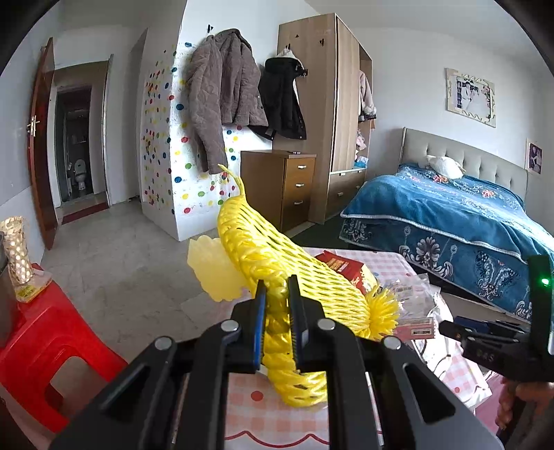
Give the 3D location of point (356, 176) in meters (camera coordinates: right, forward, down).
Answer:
(0.877, 2.155, -0.632)

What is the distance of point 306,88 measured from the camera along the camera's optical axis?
144.1cm

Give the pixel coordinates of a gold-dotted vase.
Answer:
(15, 256)

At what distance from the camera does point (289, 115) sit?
1.496 meters

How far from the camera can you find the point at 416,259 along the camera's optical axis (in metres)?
0.608

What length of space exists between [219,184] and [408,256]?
1.333 metres

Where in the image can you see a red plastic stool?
(45, 339)

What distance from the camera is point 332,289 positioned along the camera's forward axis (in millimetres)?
154

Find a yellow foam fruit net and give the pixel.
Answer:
(316,284)

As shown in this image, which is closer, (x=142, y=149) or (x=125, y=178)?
(x=142, y=149)

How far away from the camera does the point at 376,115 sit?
2.150 meters

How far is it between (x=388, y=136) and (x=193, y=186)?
2.281 m

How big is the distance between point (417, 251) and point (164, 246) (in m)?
1.452

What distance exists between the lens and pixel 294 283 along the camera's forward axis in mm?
104

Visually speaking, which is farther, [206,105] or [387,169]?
[387,169]

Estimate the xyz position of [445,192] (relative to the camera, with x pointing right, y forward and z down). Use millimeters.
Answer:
(988, 939, -241)

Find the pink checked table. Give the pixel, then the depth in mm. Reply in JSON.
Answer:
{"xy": [249, 412], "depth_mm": 181}

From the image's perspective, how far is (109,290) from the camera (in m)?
0.868

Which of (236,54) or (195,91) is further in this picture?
(236,54)

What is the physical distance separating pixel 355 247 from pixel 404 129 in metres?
2.152

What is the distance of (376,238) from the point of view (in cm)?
68.9
